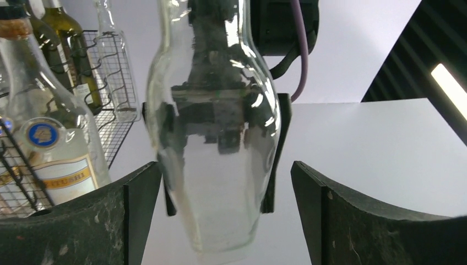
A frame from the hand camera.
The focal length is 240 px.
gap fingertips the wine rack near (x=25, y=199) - 28.4cm
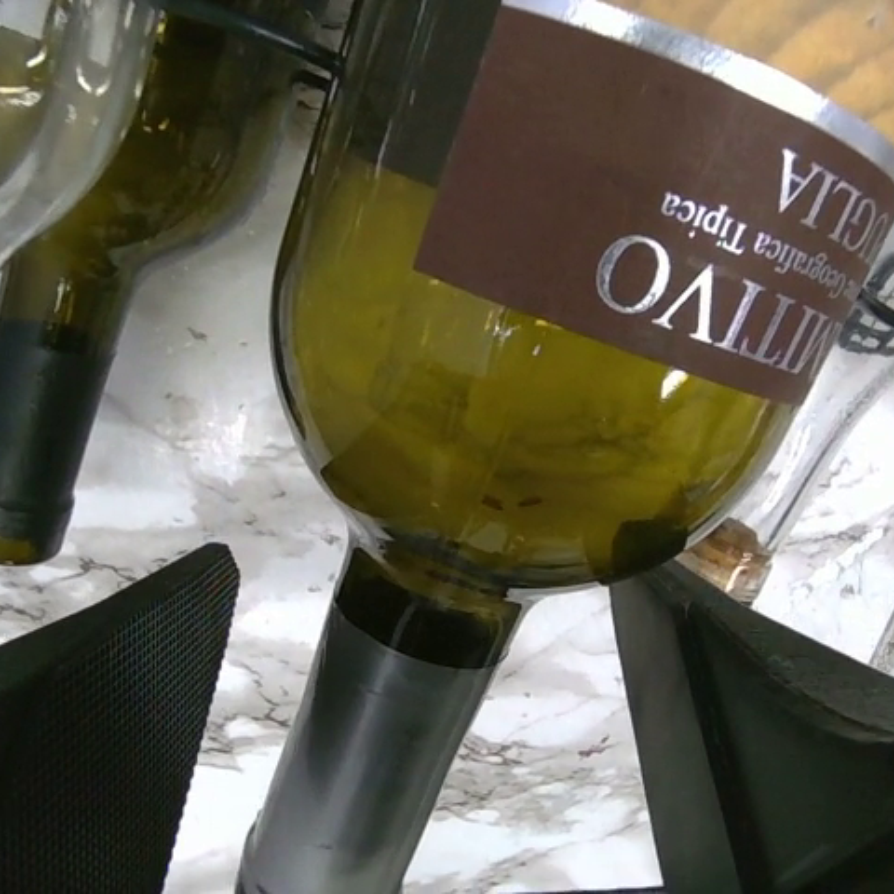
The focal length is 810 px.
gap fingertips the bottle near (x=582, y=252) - 7.6cm
